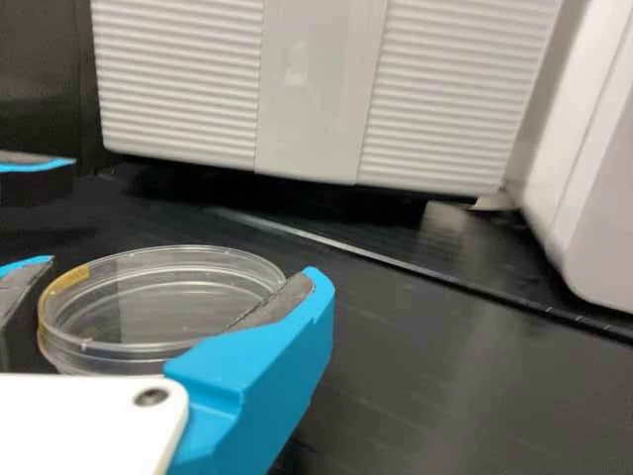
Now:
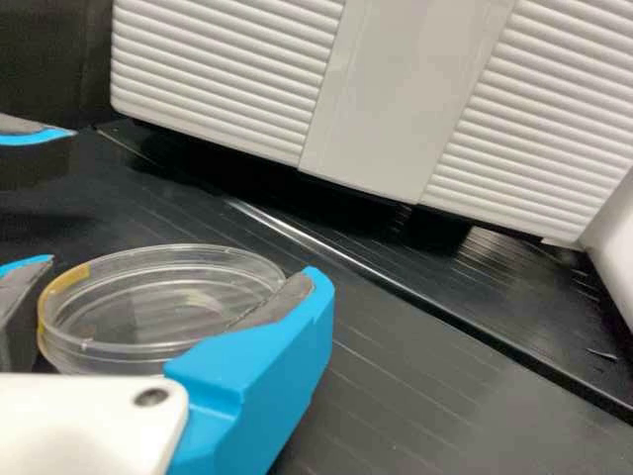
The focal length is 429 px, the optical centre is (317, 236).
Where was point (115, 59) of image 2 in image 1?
[103, 108]
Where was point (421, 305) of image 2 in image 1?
[371, 261]
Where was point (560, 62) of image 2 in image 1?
[435, 48]
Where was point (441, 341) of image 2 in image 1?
[384, 282]
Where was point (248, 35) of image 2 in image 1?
[196, 72]
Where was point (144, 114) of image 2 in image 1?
[129, 148]
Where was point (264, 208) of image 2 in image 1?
[240, 210]
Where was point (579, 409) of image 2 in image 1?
[503, 315]
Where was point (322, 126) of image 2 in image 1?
[267, 131]
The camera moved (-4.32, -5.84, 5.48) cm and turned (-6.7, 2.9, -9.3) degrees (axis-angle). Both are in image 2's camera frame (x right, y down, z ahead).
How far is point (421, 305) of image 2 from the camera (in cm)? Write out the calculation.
Match in image 1: (371, 261)
Lens distortion: small
With the camera's turn undone = (371, 261) rotated by (6.7, -2.9, 9.3) degrees = (348, 218)
Disparity in y = 218 - 305 = -87 px
Pixels from centre = 218 - 236 = -18 px
Depth = (focal length × move down - pixels from centre × move ahead) / disparity = (429 × (-5.84) - (-18) × 5.48) / (-87) = (-2505.36 - (-98.64)) / (-87) = -2406.72 / (-87) = 27.7 cm
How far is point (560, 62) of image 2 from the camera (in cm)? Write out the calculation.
Match in image 1: (435, 48)
Lens distortion: small
With the camera's turn undone = (435, 48) rotated by (6.7, -2.9, 9.3) degrees = (452, 10)
Disparity in x = 452 - 560 = -108 px
Pixels from centre = 452 - 317 = 135 px
Depth = (focal length × move right - pixels from centre × move ahead) / disparity = (429 × (-4.32) - 135 × 5.48) / (-108) = (-1853.28 - 739.8) / (-108) = -2593.08 / (-108) = 24.0 cm
